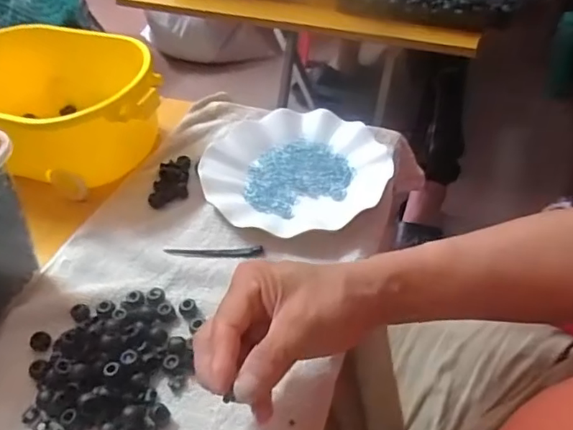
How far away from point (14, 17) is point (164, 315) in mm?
1423

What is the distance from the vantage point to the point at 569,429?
296 millimetres

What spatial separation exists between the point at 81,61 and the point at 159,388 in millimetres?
413

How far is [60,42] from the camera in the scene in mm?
632

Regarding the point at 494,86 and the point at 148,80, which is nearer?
the point at 148,80

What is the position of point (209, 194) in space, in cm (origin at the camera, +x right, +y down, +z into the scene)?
(-7.4, -2.0, 53.2)

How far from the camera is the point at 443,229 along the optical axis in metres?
1.161

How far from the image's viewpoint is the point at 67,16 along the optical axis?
1571 millimetres

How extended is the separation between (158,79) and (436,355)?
14.53 inches

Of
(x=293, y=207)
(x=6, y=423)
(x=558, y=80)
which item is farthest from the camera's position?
(x=558, y=80)

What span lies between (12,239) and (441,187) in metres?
0.883

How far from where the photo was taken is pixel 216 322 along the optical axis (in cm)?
34.7

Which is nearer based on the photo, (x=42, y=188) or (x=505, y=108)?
(x=42, y=188)

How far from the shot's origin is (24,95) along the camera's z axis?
650 mm

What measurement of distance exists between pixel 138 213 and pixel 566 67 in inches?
50.96

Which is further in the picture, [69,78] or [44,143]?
[69,78]

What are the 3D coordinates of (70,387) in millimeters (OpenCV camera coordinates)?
(-156, 124, 397)

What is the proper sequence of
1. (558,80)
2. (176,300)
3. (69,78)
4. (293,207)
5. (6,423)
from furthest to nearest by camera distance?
1. (558,80)
2. (69,78)
3. (293,207)
4. (176,300)
5. (6,423)

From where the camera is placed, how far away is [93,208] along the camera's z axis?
0.578m

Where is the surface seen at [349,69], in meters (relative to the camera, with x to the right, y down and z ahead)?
(0.176, -0.411, 1.557)

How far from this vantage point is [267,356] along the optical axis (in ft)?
1.075

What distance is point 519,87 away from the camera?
58.20 inches

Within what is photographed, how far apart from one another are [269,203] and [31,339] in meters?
0.239
